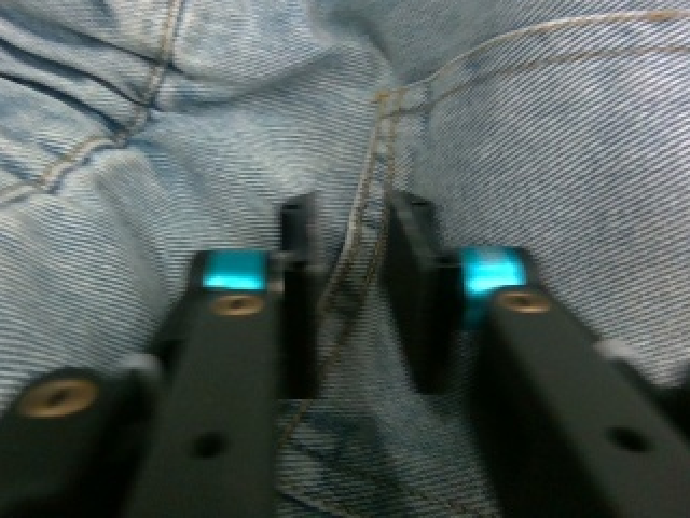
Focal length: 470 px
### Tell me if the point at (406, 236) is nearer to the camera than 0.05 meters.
no

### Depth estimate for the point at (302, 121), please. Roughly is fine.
The point at (302, 121) sits 0.17 meters from the camera.

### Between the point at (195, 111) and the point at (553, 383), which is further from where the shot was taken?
Depth comparison of the point at (553, 383) and the point at (195, 111): the farther is the point at (195, 111).

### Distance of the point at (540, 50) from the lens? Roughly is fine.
Relative to the camera, the point at (540, 50) sits at a depth of 0.13 meters.

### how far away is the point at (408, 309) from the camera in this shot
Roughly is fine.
Measured from the camera, the point at (408, 309) is 0.10 meters away.

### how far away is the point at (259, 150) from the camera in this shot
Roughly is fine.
The camera depth at the point at (259, 150) is 0.17 meters.

